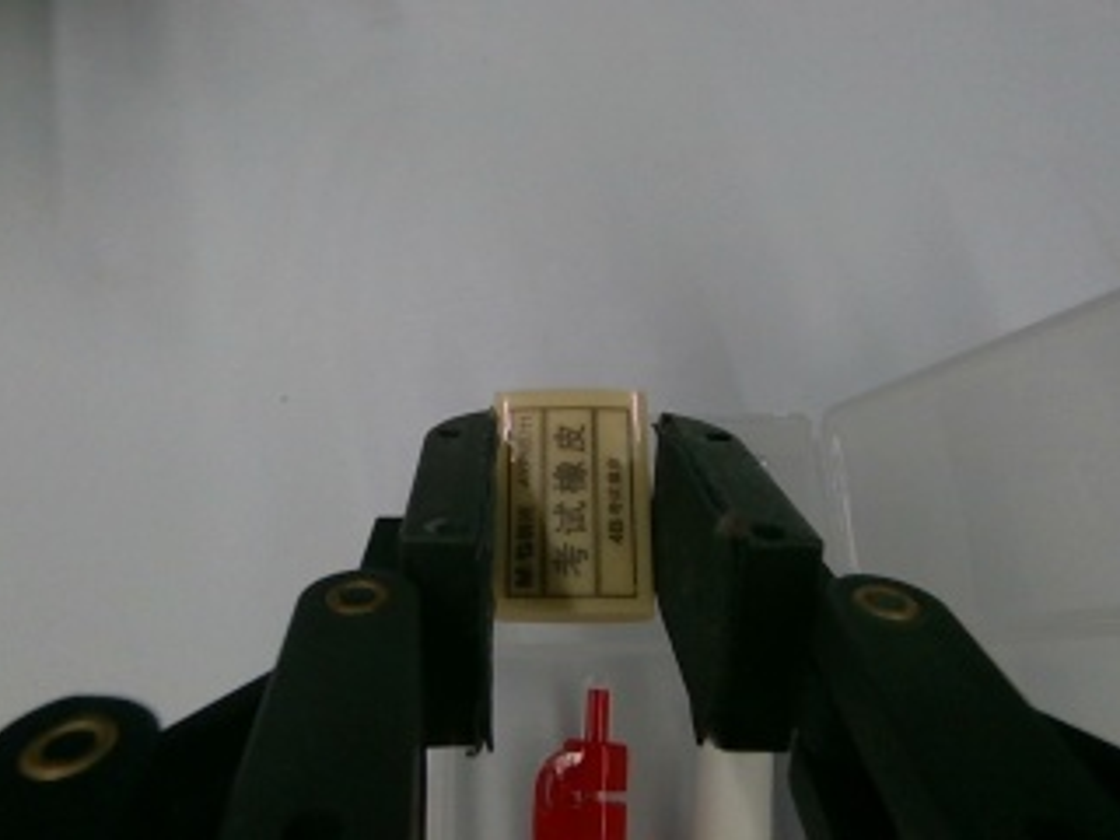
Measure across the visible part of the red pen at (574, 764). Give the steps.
Real span ~ 1.4 cm
Edge pixels: (544, 764), (624, 764)
Span in the image = 624 - 544 = 80 px
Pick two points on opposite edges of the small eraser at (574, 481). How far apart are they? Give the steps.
Real span ~ 2.7 cm
Edge pixels: (574, 393), (574, 621)
Span in the image = 621 - 393 = 228 px
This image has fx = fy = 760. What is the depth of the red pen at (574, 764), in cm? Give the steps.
Depth = focal length * real span / span in the image = 760 * 1.4 / 80 = 13.3 cm
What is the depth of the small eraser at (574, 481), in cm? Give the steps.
Depth = focal length * real span / span in the image = 760 * 2.7 / 228 = 9.0 cm
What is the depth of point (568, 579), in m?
0.090
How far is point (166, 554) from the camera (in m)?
0.156
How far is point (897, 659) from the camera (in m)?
0.060
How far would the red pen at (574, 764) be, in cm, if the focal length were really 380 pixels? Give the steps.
Depth = focal length * real span / span in the image = 380 * 1.4 / 80 = 6.7 cm
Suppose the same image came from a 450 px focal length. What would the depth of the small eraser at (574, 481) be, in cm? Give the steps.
Depth = focal length * real span / span in the image = 450 * 2.7 / 228 = 5.3 cm
